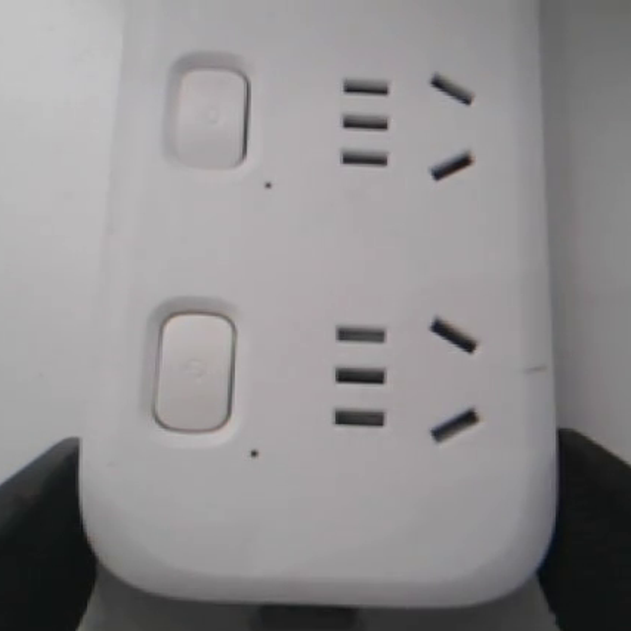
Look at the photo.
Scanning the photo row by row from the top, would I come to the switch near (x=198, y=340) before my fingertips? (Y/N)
Y

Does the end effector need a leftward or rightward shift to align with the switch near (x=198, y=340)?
Left

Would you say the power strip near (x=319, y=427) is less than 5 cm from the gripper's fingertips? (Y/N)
Y

